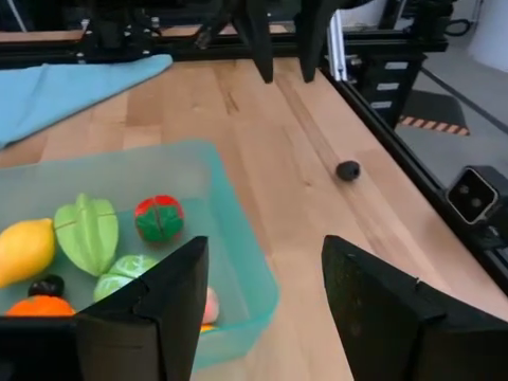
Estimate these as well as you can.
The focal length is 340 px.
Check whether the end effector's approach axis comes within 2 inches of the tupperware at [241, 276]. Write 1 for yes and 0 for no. 0
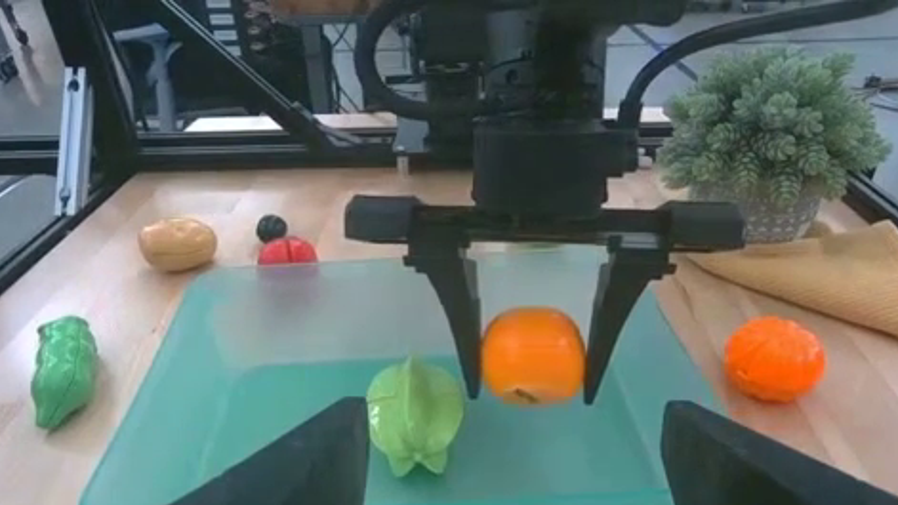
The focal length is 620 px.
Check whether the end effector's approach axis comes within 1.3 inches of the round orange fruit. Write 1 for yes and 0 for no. 0
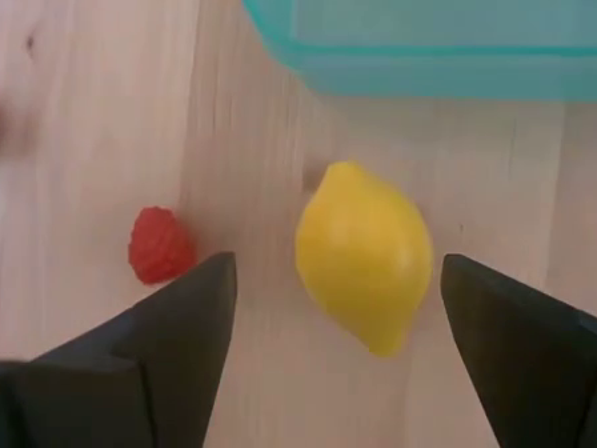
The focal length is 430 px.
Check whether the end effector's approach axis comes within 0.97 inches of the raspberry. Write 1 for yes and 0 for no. 0
